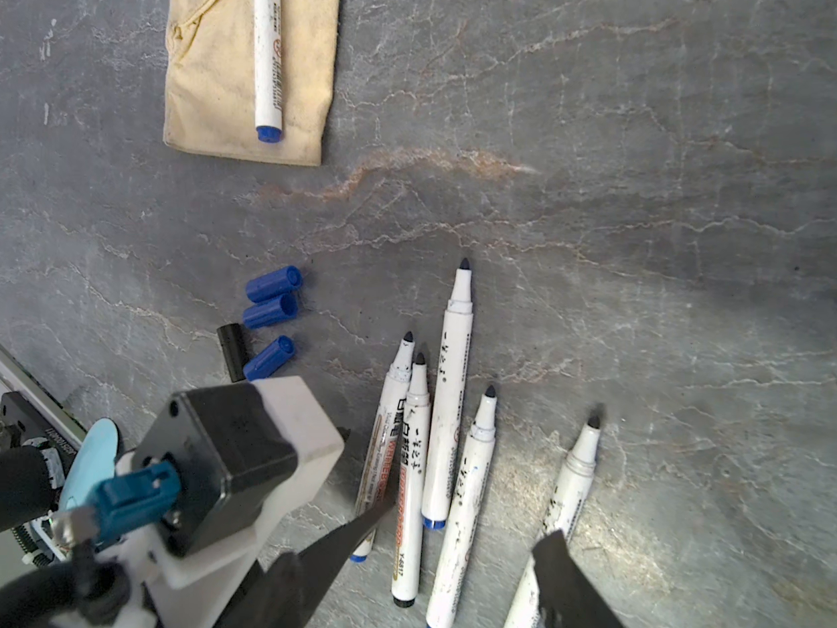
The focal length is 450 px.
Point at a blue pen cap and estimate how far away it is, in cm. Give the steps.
Pixel: (282, 280)
Endpoints: (246, 293), (301, 274)
Apparent span = √((301 − 246)² + (293 − 274)²) = 58 px
True span ≈ 3.5 cm
Depth = focal length × true span ÷ apparent span = 450 × 3.5 ÷ 58 = 27.2 cm
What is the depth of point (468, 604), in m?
0.231
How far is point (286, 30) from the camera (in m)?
0.255
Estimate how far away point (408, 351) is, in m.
0.228
